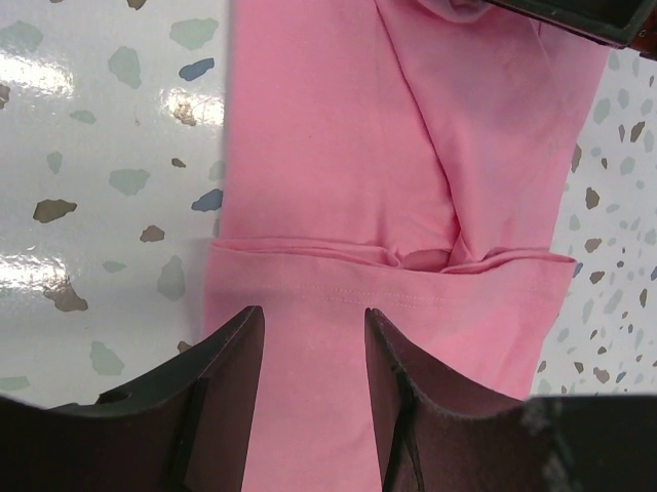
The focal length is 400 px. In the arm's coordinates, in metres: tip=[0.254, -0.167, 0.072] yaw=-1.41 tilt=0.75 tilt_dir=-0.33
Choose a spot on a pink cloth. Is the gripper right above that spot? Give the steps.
Pink cloth: at (402, 133)
Where the gripper would land: (275, 282)
Offset right in the picture ≈ 0.076 m
Offset up in the picture ≈ 0.073 m
Picture right, in the arm's axes = (cos(yaw), sin(yaw)) = (cos(-1.41), sin(-1.41)) = (0.160, -0.987)
Picture up, in the arm's axes = (-sin(yaw), cos(yaw)) = (0.987, 0.160)
Move = offset right · picture right + offset up · picture up = 0.076 · (0.160, -0.987) + 0.073 · (0.987, 0.160) = (0.084, -0.063) m
New position = tip + move = (0.254, -0.167) + (0.084, -0.063) = (0.338, -0.230) m
Length of the move = √(0.084² + (-0.063)²) = 0.105 m
Lined up (within 0.02 m)? 0.105 ≥ 0.02, so no
